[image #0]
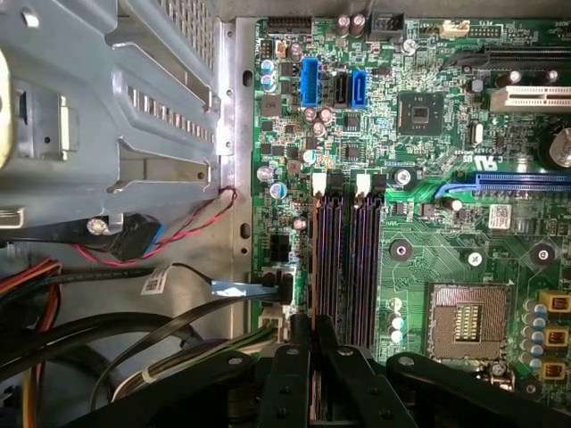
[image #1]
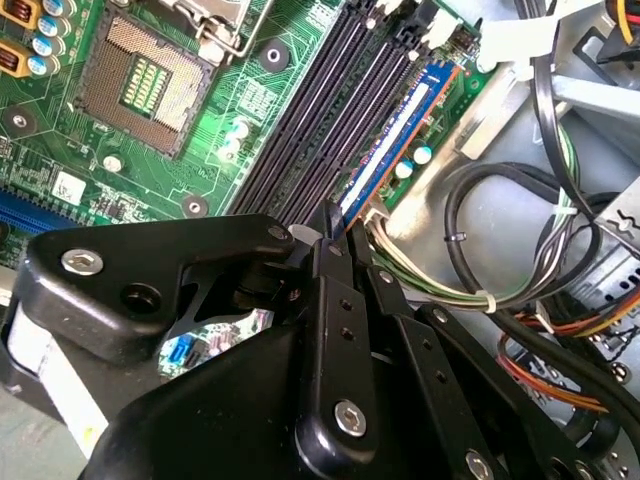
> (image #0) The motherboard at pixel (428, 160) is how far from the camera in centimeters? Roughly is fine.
The photo places the motherboard at pixel (428, 160) at a depth of 18 cm.
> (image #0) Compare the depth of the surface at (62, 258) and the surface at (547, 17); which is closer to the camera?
Between the surface at (62, 258) and the surface at (547, 17), the one closer to the camera is the surface at (547, 17).
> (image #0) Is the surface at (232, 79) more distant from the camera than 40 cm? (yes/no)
no
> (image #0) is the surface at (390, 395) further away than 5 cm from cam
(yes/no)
yes
